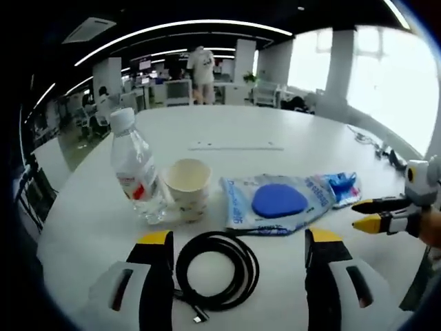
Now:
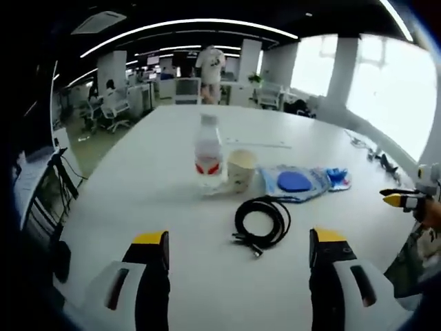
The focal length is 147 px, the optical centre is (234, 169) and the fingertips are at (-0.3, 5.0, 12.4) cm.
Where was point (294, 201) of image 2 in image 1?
[276, 233]
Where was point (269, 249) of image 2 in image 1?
[224, 311]
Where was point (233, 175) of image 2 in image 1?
[175, 199]
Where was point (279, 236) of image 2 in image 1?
[240, 294]
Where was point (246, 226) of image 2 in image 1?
[190, 278]
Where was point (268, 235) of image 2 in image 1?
[221, 294]
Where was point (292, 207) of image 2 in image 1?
[273, 242]
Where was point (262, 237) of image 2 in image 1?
[209, 297]
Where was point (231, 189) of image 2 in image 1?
[178, 217]
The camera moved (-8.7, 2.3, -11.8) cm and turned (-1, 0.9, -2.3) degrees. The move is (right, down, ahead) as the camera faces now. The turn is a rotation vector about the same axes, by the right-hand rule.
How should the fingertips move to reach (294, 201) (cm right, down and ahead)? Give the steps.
In image 1: (276, 233)
Lens distortion: too large to triangulate
Depth ≈ 32.9 cm
Right of the camera ≈ 14.5 cm
Down from the camera ≈ 7.5 cm
Offset = (right, down, depth) − fingertips = (14.5, 7.5, 32.9) − (-0.3, 5.0, 12.4) = (14.8, 2.5, 20.5) cm
Between the fingers? no
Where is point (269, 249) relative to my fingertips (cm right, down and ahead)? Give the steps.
In image 1: (224, 311)
Lens distortion: too large to triangulate
Depth ≈ 23.5 cm
Right of the camera ≈ 6.5 cm
Down from the camera ≈ 14.5 cm
Offset = (right, down, depth) − fingertips = (6.5, 14.5, 23.5) − (-0.3, 5.0, 12.4) = (6.8, 9.5, 11.1) cm
Between the fingers? no
